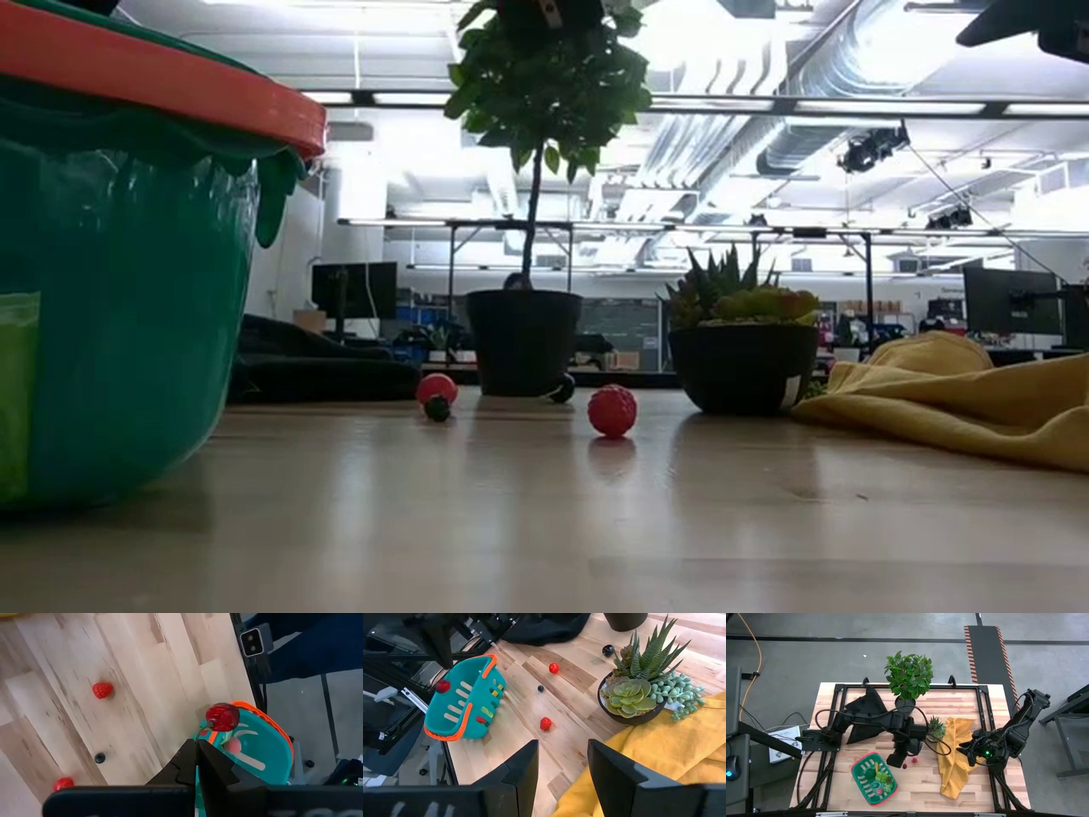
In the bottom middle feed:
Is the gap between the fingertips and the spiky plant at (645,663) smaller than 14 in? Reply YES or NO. YES
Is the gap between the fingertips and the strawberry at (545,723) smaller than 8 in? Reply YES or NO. NO
